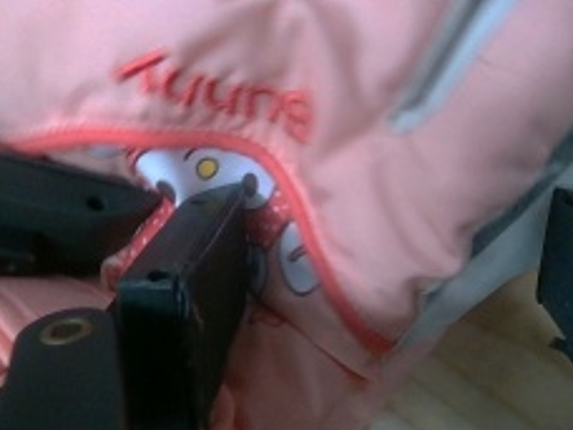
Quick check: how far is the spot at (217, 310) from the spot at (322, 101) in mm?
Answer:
about 36 mm
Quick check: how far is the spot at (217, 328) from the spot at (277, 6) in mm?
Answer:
about 49 mm
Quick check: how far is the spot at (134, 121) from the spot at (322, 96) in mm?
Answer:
about 32 mm
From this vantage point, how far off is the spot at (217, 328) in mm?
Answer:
about 79 mm
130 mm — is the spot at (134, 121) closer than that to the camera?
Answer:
yes
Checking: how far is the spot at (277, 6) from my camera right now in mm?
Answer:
about 85 mm
